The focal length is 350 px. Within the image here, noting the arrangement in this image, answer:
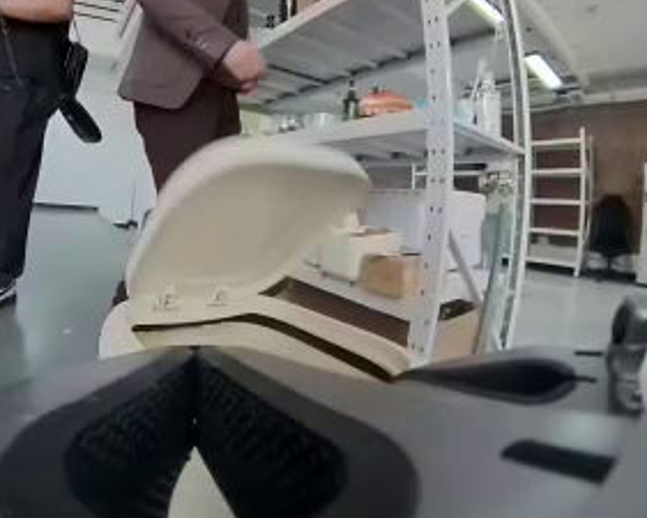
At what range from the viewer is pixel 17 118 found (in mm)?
753

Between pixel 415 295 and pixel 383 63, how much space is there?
3.548ft

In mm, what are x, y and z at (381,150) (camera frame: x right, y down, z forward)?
(225, -388, 1300)

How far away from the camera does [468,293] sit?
1.002 meters

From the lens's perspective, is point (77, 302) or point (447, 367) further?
point (77, 302)

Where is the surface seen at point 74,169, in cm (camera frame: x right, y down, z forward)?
(-290.2, -98.3, 330.1)

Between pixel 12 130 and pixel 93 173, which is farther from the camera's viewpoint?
pixel 93 173

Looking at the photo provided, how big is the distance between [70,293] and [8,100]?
2.919 feet

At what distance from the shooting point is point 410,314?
0.833 m

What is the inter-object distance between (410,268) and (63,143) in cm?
416.9

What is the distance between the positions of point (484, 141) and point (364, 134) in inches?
14.31

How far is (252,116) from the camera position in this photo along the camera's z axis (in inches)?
56.69

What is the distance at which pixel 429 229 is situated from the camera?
0.791 meters

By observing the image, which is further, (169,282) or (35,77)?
(35,77)

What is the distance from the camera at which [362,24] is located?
3.455 ft

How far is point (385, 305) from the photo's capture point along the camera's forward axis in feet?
2.869

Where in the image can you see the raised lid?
(247,219)

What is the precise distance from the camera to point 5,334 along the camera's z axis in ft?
2.696
